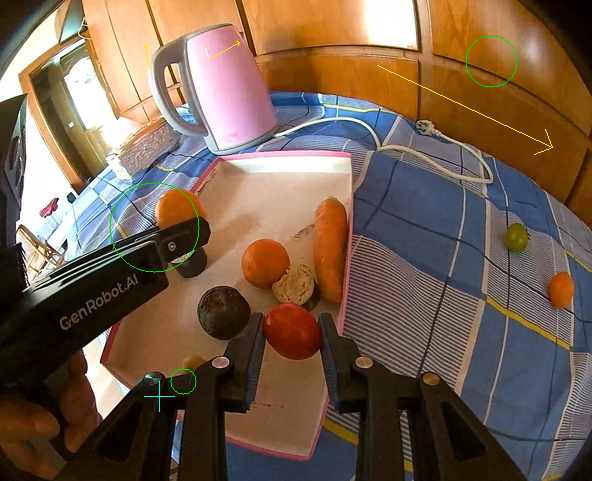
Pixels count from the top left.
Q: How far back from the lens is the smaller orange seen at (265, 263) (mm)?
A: approximately 168 mm
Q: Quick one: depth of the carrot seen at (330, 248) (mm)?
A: approximately 178 mm
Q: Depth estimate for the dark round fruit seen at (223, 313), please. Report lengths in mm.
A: approximately 157 mm
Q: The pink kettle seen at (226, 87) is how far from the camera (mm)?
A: approximately 271 mm
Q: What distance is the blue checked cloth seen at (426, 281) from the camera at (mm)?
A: approximately 173 mm
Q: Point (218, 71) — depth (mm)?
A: approximately 247 mm
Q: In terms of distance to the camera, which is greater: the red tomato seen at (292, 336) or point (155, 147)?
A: point (155, 147)
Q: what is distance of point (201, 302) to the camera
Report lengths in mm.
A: approximately 165 mm
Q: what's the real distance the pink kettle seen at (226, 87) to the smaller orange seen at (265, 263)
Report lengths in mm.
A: approximately 298 mm
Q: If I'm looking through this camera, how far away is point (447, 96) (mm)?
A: approximately 254 mm
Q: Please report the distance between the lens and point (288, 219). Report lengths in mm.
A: approximately 233 mm
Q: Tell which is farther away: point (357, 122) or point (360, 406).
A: point (357, 122)
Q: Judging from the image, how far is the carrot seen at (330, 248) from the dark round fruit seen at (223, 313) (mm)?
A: approximately 95 mm
